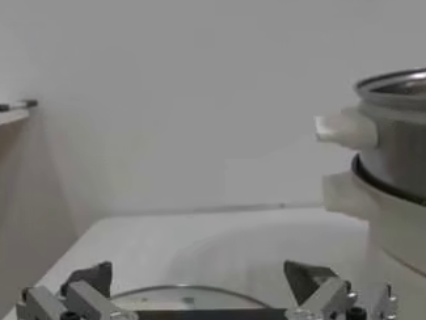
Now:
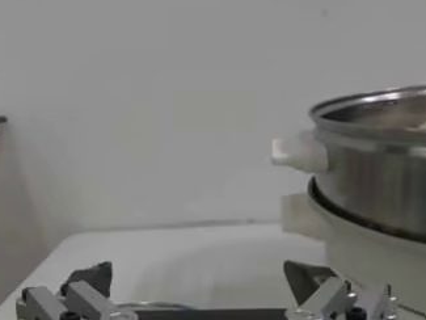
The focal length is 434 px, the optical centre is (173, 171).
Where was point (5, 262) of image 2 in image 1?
[35, 246]
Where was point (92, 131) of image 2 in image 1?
[121, 114]
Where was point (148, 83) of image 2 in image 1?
[179, 64]
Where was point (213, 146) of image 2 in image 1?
[244, 129]
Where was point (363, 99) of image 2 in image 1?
[412, 75]
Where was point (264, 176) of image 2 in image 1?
[296, 160]
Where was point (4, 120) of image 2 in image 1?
[35, 103]
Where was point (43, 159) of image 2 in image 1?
[73, 142]
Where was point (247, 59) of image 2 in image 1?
[280, 39]
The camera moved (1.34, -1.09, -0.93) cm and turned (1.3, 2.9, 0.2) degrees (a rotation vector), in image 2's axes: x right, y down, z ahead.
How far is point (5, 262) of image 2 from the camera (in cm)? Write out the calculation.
Match in image 1: (35, 246)
Lens distortion: small
With the camera's turn undone = (35, 246) rotated by (-1.3, -2.9, -0.2) degrees = (10, 258)
Shift in x = 10 - 5 = 5 px, too small to triangulate
Estimated depth ≈ 83.4 cm
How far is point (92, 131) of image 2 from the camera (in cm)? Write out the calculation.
Match in image 1: (121, 114)
Lens distortion: small
With the camera's turn undone = (121, 114) rotated by (-1.3, -2.9, -0.2) degrees = (99, 124)
Shift in x = 99 - 92 = 7 px, too small to triangulate
Estimated depth ≈ 74.0 cm
